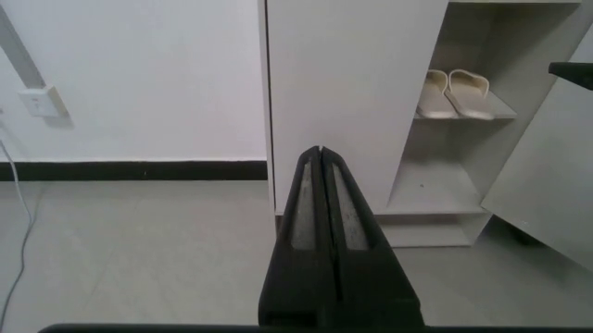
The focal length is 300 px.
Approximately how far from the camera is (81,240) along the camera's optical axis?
0.738 meters

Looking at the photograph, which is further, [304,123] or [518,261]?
[518,261]

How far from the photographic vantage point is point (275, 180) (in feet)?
1.843

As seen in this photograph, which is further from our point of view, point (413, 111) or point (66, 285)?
point (66, 285)

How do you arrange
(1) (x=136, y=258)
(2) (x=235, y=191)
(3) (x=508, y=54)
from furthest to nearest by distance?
(2) (x=235, y=191)
(1) (x=136, y=258)
(3) (x=508, y=54)

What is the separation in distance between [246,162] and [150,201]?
28.4cm

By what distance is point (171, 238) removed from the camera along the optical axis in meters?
0.745

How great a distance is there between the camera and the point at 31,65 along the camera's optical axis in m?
0.669

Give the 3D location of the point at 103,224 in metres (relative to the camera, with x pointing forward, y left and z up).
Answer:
(0.770, 0.490, -0.141)

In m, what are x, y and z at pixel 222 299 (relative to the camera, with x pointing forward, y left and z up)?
(0.639, 0.151, -0.277)

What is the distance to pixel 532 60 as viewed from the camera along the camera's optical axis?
20.46 inches

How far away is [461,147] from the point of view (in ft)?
2.442

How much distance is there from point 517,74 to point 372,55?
340 millimetres

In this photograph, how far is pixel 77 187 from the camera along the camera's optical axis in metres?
0.855

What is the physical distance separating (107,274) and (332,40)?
0.684m

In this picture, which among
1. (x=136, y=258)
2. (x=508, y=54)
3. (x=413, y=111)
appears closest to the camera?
(x=413, y=111)

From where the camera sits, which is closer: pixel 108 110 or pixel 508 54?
pixel 508 54

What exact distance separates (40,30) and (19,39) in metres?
0.052

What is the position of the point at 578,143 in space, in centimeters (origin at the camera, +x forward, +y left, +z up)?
(46.9, -45.5, 4.1)

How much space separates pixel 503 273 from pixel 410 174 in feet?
1.069

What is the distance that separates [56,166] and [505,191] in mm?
1117

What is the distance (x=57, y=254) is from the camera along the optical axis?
70.8 cm

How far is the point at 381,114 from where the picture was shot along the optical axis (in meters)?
0.482
